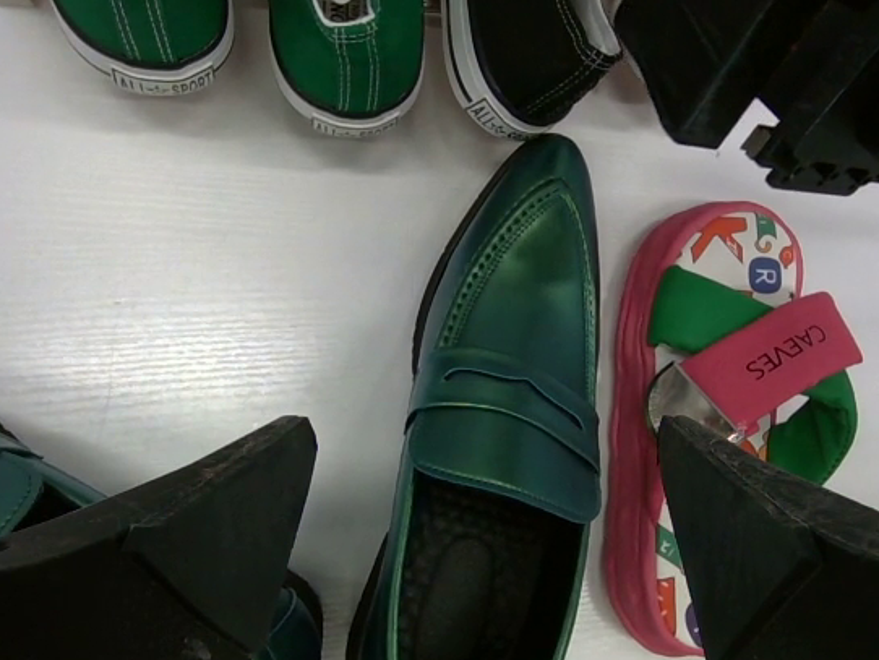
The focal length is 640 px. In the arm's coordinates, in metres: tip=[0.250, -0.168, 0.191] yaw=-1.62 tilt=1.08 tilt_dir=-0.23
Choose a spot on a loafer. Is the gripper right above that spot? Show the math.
Loafer: at (506, 365)
Where the gripper would land: (411, 442)
Error right in the picture ≈ 0.040 m
Error up in the picture ≈ 0.033 m
Picture right, in the arm's axes = (cos(yaw), sin(yaw)) = (cos(-1.62), sin(-1.62)) = (-0.049, -0.999)
Picture up, in the arm's axes = (-sin(yaw), cos(yaw)) = (0.999, -0.049)
Move = error right × picture right + error up × picture up = 0.040 × (-0.049, -0.999) + 0.033 × (0.999, -0.049) = (0.031, -0.042) m
Target = tip + move = (0.250, -0.168) + (0.031, -0.042) = (0.281, -0.210) m
Distance to move = √(0.031² + (-0.042)²) = 0.052 m
Lined up (within 0.02 m)? 0.052 ≥ 0.02, so no
